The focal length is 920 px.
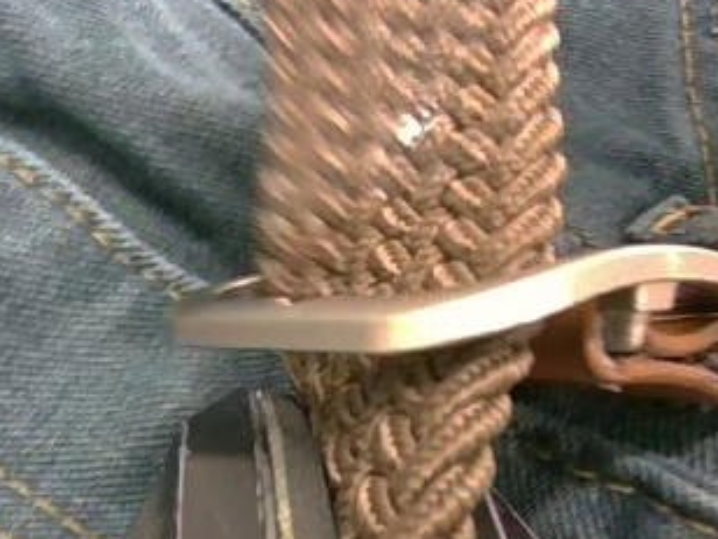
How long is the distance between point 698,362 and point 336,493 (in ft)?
0.139

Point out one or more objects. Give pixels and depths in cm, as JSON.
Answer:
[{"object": "braided strap", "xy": [404, 96], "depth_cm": 7.9}, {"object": "silver buckle", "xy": [462, 306], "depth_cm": 6.7}]

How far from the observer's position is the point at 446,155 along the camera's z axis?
7.6cm

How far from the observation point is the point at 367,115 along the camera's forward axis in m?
0.079

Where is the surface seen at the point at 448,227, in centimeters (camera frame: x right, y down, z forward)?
(0.7, -0.3, 7.4)

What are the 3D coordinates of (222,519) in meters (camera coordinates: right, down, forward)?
(-0.010, 0.018, 0.065)

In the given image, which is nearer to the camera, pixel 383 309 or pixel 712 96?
pixel 383 309

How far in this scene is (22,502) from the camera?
8.9 cm

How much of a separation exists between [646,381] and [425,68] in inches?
1.38

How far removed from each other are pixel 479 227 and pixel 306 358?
0.018 metres

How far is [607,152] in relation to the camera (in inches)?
5.43

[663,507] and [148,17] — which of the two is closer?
[663,507]

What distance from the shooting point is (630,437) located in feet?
0.314

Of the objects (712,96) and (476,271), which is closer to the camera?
(476,271)

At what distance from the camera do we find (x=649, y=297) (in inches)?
3.19

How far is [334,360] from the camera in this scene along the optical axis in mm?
75

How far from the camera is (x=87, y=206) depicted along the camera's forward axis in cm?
10.6
